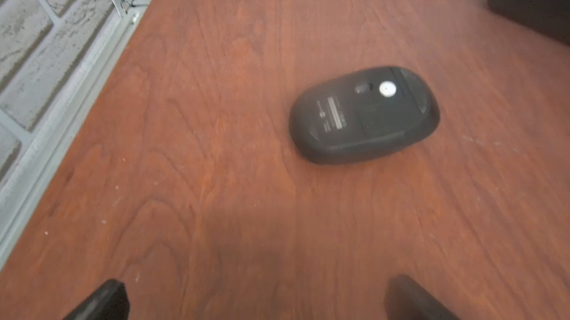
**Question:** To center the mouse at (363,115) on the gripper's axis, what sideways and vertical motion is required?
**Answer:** Right 6.8 cm / up 1.3 cm.

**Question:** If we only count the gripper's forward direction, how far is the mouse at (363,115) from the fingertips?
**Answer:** Around 10.3 cm.

